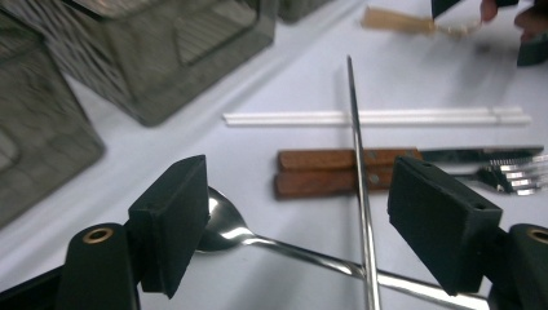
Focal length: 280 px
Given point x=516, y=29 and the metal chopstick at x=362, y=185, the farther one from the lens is point x=516, y=29.
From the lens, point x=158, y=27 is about 0.152 metres away.
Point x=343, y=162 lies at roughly 0.176 metres from the camera.
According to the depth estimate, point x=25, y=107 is 0.124 metres from the camera.
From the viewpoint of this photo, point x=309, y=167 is 0.172 metres away.
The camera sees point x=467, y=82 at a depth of 0.261 metres.
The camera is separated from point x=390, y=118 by 0.221 metres.
